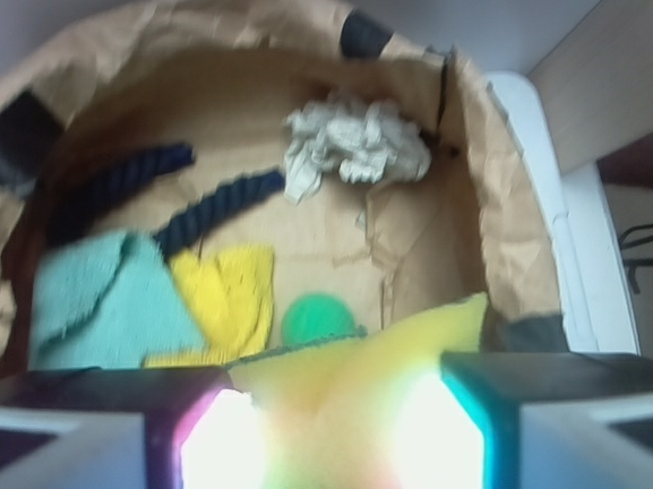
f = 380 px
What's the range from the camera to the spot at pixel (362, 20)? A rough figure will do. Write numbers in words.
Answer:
sixteen centimetres
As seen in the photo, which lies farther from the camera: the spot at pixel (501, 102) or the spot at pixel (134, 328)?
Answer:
the spot at pixel (501, 102)
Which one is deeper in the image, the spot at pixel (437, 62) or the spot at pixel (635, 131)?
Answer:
the spot at pixel (635, 131)
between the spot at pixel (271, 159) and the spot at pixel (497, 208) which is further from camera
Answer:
the spot at pixel (271, 159)
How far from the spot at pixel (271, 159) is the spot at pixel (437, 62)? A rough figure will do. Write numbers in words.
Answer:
eleven centimetres
